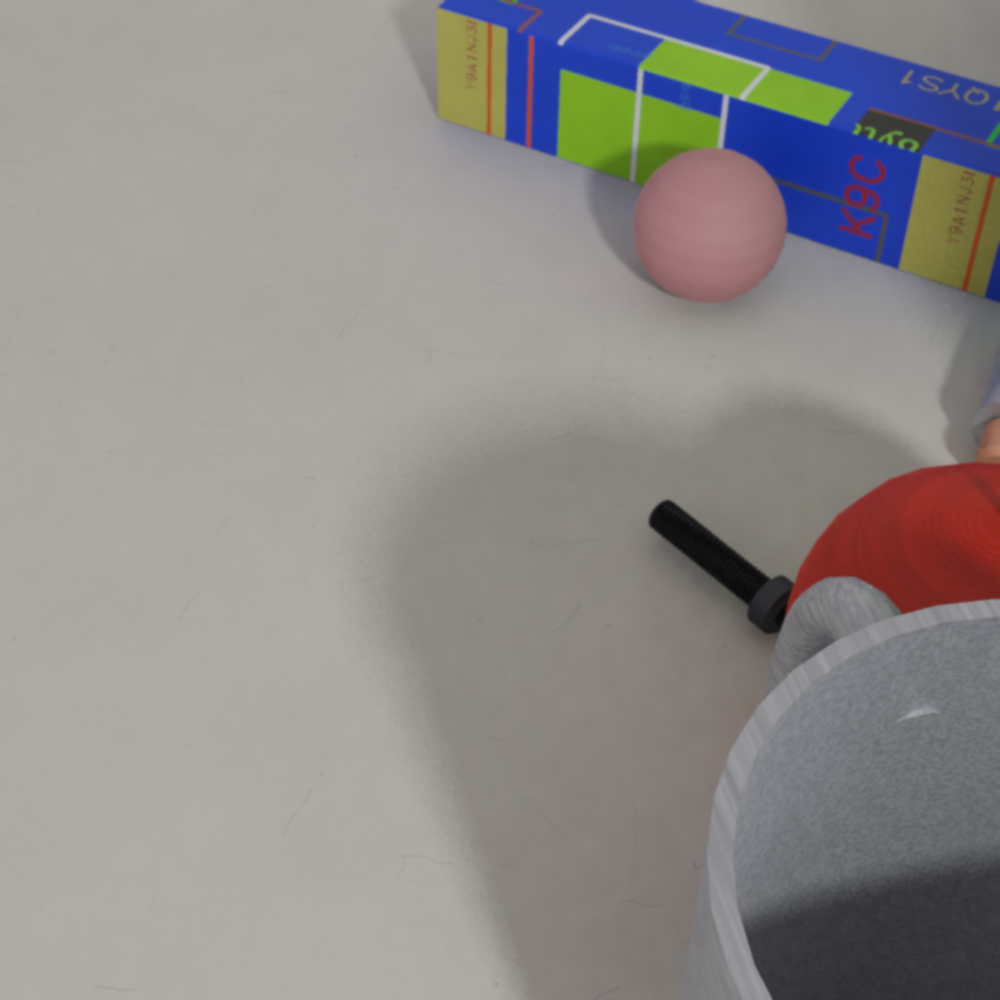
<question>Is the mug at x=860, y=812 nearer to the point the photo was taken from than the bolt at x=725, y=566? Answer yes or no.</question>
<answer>Yes.</answer>
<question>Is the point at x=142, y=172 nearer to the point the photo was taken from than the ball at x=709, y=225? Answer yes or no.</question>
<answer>No.</answer>
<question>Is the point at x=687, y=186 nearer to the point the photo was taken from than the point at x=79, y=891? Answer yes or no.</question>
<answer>No.</answer>
